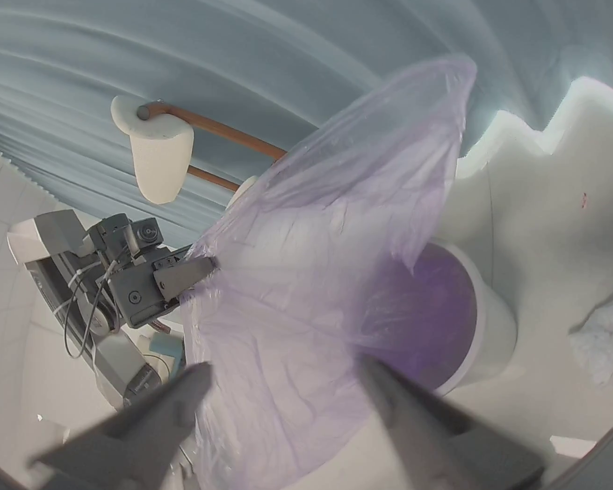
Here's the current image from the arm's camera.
Which sits in front relative to the camera, point (276, 115) or point (368, 39)? The closer one is point (368, 39).
What's the depth to point (455, 229)? 522 mm.
Hey, which is nearer the camera, point (478, 188) or point (202, 197)? Should be point (478, 188).
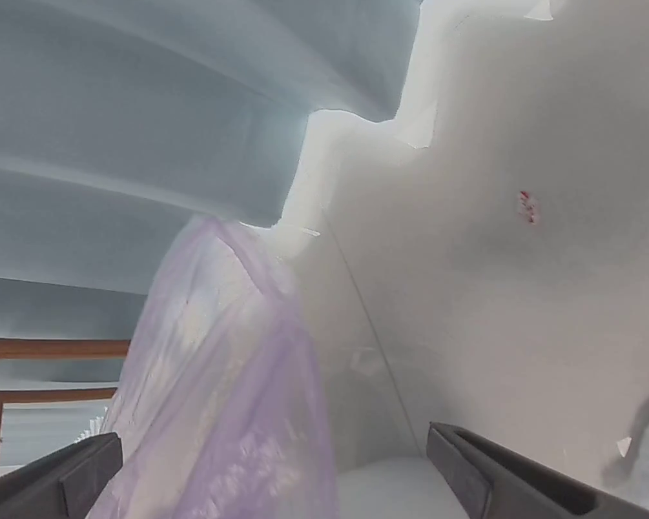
Which sits in front relative to the camera, point (274, 157) or point (50, 170)? The closer one is point (50, 170).
What's the depth to point (62, 356)? 362 mm.
Hey, which is nearer the camera, point (90, 212) or point (31, 385)? Should be point (90, 212).
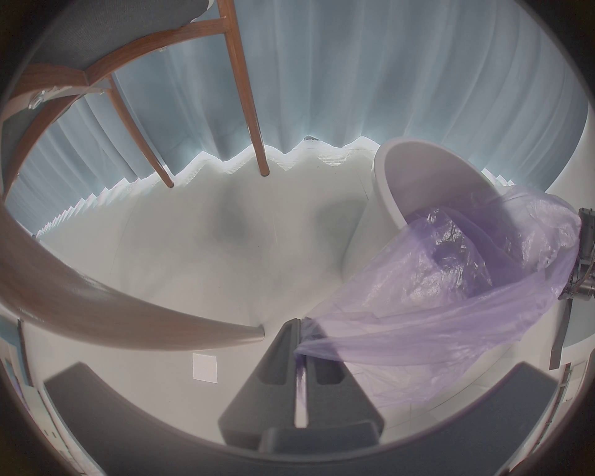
Which sits in front relative to the camera, point (161, 323) or point (319, 112)? The closer one is point (161, 323).
What's the depth to point (245, 240)? 384 mm.
Hey, which is nearer the camera, point (172, 137) or point (199, 365)? Should be point (199, 365).
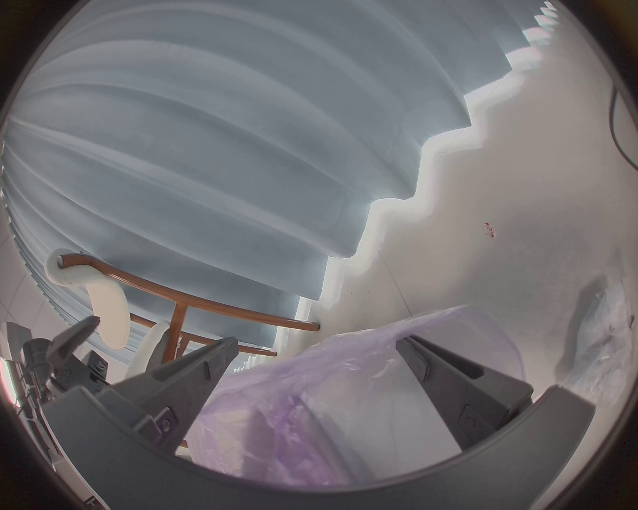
Which sits in front relative to the camera, point (246, 171) or point (285, 238)? The closer one is point (246, 171).
What's the depth to point (367, 226)? 456 mm.
Hey, which is nearer the camera, point (191, 194) or point (406, 111)? Should be point (406, 111).
